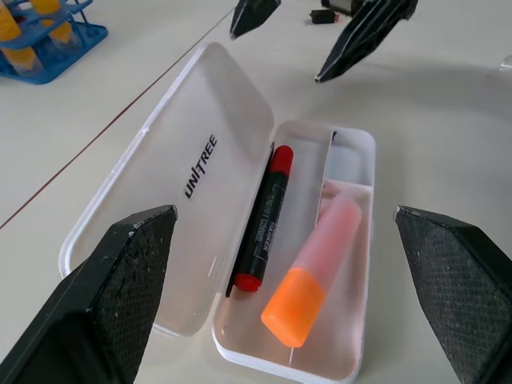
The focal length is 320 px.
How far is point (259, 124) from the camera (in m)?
0.265
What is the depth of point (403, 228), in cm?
9.5
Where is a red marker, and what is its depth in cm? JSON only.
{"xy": [262, 231], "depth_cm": 20.9}
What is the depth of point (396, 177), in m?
0.258
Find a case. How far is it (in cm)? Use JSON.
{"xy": [198, 155], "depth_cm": 20.5}
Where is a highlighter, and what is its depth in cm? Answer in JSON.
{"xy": [290, 314], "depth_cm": 15.8}
